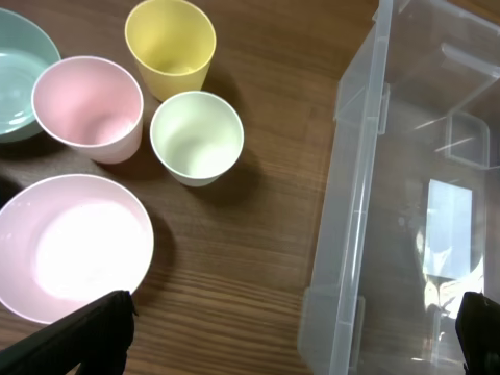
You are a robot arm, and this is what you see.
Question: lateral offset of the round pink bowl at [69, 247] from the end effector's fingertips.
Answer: Left 20.8 centimeters.

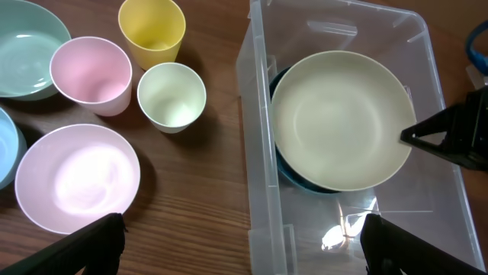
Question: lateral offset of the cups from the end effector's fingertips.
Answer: Left 10.4 centimeters.

